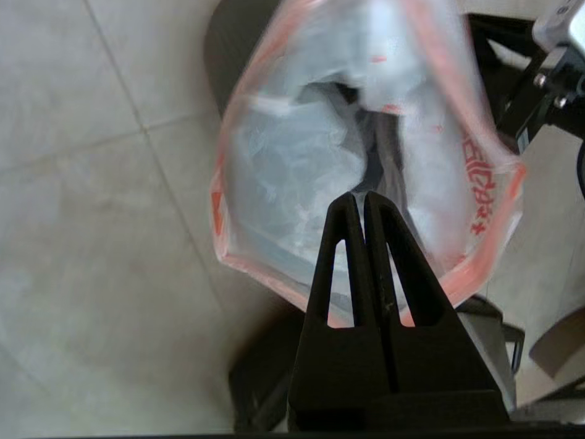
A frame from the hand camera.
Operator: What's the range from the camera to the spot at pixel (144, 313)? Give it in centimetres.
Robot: About 66.6 centimetres.
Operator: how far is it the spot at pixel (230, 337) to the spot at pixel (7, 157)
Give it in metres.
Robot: Close to 0.444 metres.
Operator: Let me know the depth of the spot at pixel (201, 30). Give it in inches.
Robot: Close to 19.5 inches.
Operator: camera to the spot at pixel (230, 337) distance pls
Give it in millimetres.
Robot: Its depth is about 752 millimetres.
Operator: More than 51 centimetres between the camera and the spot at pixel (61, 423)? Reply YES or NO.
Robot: YES
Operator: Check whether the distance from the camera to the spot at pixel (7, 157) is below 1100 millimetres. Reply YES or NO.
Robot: YES
